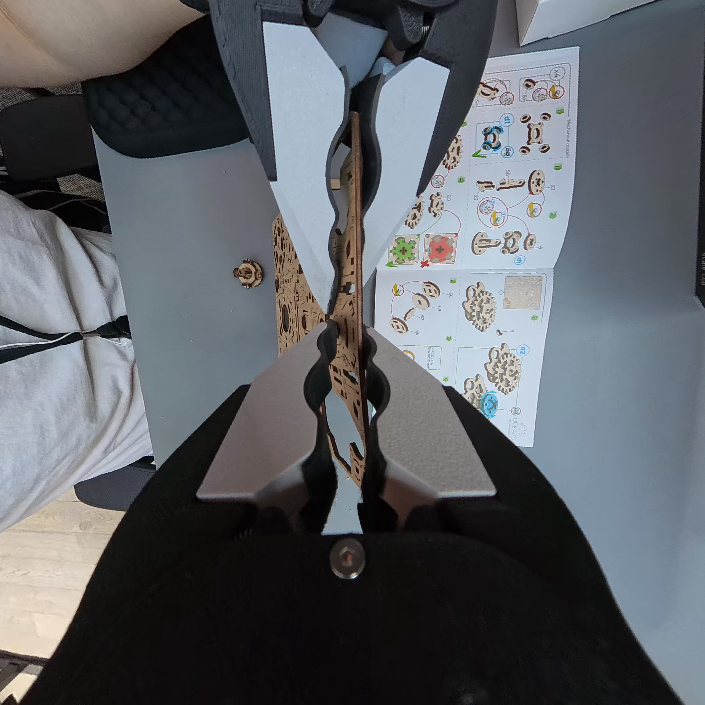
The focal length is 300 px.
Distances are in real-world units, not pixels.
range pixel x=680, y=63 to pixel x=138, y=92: 41.2 centimeters
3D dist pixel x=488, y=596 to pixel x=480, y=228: 24.0 centimeters
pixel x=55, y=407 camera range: 27.1 centimeters
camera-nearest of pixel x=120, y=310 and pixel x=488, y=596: Pixel x=488, y=596
